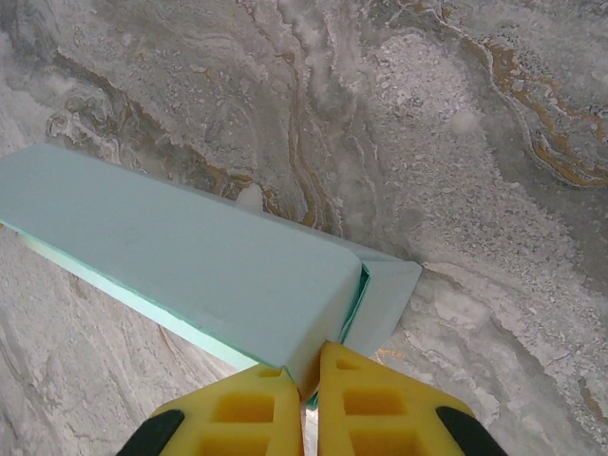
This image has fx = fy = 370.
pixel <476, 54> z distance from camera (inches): 7
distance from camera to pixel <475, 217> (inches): 7
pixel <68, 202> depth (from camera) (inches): 5
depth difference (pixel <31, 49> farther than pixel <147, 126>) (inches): 3
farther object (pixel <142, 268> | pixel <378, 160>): pixel <378, 160>
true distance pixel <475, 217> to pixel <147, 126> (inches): 9
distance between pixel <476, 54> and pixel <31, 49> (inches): 15
